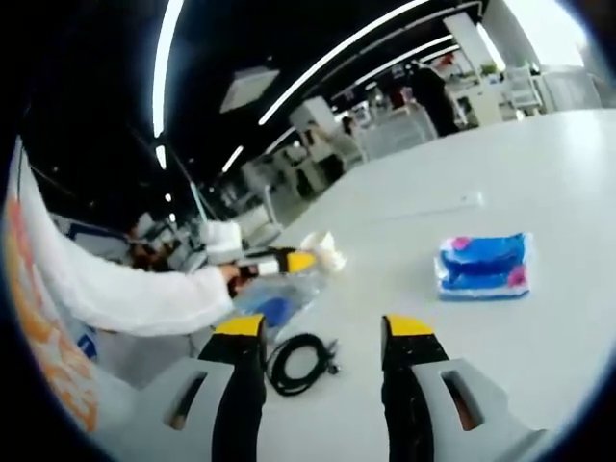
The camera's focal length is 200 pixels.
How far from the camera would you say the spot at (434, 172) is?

Approx. 0.528m.

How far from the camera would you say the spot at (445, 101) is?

Approx. 1.890m.

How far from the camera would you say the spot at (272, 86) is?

Approx. 3.112m.

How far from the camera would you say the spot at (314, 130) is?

Approx. 3.171m.

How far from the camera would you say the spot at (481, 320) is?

Approx. 0.156m.

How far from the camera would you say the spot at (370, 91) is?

Approx. 2.915m.

